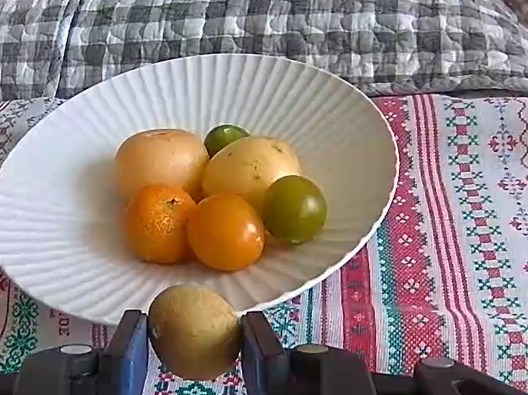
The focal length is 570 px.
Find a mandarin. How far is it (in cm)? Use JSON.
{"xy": [157, 225], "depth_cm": 26.2}
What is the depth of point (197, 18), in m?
0.40
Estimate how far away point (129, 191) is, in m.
0.29
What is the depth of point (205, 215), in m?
0.25
